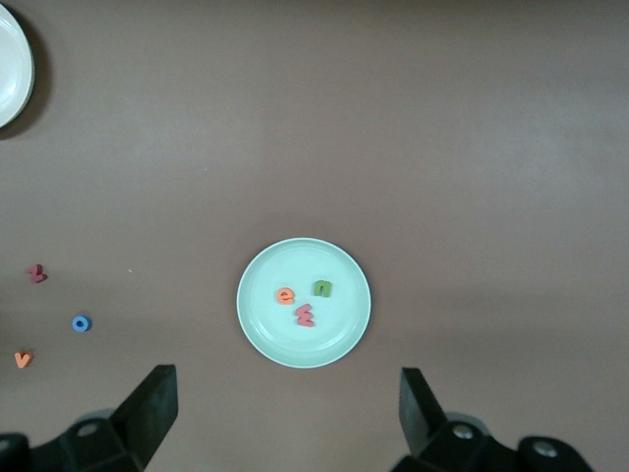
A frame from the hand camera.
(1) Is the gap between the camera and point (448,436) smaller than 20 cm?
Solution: Yes.
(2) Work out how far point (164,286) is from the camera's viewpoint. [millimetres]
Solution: I'd say 587 mm.
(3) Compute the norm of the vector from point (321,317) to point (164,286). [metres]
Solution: Roughly 0.248 m in a straight line.
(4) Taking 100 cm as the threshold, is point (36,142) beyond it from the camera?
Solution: No.
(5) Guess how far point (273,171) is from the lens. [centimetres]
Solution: About 56.6 cm.
